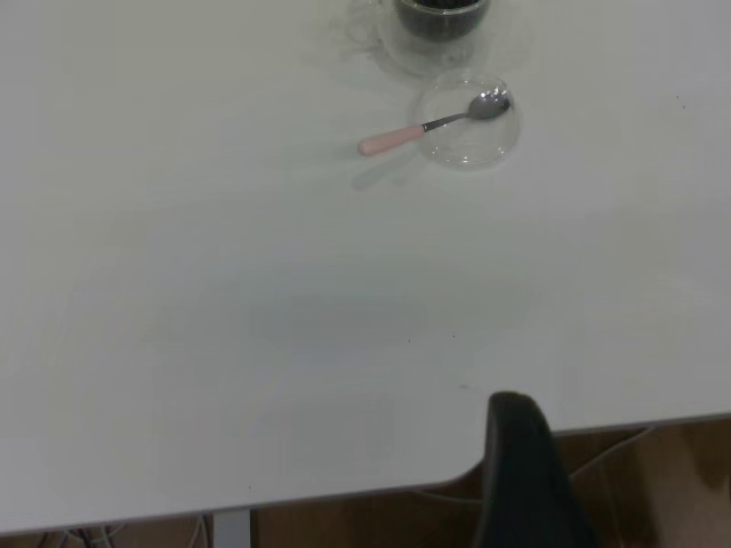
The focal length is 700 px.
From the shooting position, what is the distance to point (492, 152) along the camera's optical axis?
54.6 cm

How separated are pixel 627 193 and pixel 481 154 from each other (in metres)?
0.113

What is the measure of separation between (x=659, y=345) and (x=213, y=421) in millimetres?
306

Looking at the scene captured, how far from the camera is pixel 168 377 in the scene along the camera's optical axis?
0.477 metres

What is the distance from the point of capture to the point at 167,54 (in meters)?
0.590

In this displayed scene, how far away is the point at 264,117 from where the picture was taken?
56.4 centimetres

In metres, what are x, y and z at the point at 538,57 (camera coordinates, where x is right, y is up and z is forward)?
(0.137, 0.186, 0.584)

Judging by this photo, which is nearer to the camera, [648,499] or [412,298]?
[412,298]

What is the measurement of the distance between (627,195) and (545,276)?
0.095 metres

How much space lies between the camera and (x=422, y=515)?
1.244 metres

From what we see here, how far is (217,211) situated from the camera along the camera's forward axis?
529mm

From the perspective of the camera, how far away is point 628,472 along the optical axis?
49.60 inches

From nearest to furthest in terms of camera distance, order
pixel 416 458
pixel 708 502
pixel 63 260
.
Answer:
pixel 416 458
pixel 63 260
pixel 708 502

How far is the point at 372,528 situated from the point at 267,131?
878 mm

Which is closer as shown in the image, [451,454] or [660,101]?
[451,454]

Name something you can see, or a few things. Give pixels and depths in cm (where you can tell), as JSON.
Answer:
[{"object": "clear cup lid", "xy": [470, 138]}, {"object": "pink-handled spoon", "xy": [394, 140], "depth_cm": 55.2}]

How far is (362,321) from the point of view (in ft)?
1.614

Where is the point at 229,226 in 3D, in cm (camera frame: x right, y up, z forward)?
(-10.8, 4.2, 52.4)
